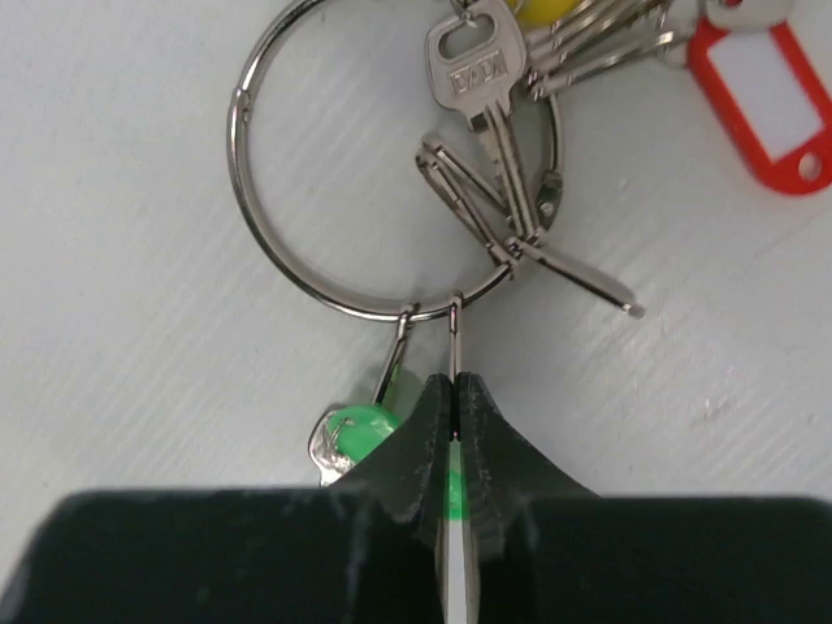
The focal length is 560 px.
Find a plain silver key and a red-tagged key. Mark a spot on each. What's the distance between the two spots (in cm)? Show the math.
Plain silver key: at (473, 77), depth ≈ 13.2 cm
Red-tagged key: at (768, 96), depth ≈ 13.0 cm
Offset in the image plane ≈ 6.9 cm
Depth offset = 13.2 − 13.0 = 0.2 cm
Straight-line distance = √(offset in the image plane² + depth offset²) = √(6.9² + 0.2²) = 6.9 cm
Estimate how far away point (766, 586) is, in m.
0.03
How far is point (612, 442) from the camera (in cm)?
15.5
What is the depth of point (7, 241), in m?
0.16
